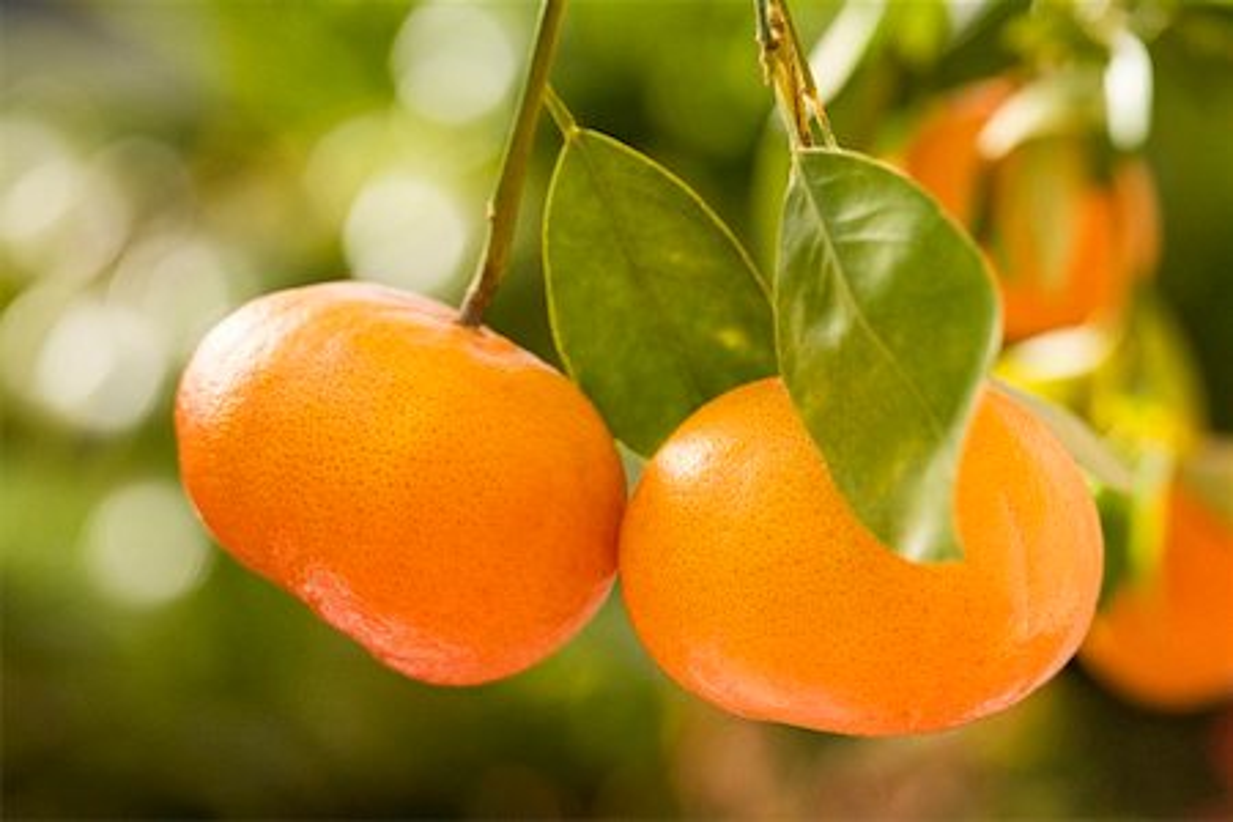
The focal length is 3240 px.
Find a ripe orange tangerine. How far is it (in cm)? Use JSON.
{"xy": [848, 595], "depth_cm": 39.3}
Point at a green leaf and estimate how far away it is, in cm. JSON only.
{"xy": [880, 343], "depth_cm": 38.6}
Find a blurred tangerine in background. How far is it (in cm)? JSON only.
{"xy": [1039, 209], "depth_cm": 61.3}
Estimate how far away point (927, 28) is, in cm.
63.7
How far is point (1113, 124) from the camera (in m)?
0.614
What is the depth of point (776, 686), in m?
0.398
